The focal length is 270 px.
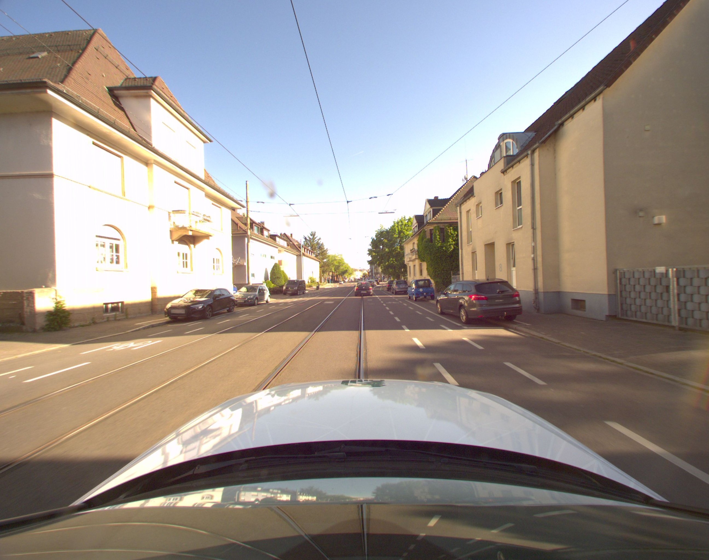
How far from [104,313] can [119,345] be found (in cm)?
629

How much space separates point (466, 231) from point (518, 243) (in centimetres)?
578

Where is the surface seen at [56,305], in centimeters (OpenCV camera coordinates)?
(-1116, 97, 976)

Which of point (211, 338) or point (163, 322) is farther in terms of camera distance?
point (163, 322)

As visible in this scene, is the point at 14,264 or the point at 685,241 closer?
the point at 685,241

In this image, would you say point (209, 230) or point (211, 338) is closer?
point (211, 338)

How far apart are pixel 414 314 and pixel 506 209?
6693 mm

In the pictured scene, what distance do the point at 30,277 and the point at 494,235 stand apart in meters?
19.8

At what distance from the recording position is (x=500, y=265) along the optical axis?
13.3 meters

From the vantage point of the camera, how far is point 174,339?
7851mm

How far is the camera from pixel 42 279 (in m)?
9.89

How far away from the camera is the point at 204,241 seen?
18.8 meters

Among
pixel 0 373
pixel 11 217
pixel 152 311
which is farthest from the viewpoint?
pixel 152 311

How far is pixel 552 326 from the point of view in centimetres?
779

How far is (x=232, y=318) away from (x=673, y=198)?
16.7 metres

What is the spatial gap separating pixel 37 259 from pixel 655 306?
2016 cm

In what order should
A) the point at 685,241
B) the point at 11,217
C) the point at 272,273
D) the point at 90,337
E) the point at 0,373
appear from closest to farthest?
the point at 0,373
the point at 685,241
the point at 90,337
the point at 11,217
the point at 272,273

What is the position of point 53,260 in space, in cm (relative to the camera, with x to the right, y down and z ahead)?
(-1147, -65, 994)

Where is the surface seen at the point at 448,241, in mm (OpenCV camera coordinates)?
(8679, -3514, 25785)

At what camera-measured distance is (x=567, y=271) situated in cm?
978

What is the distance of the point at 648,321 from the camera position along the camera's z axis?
24.8 feet

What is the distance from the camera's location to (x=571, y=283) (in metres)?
9.64

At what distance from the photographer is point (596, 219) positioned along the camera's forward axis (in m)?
8.50
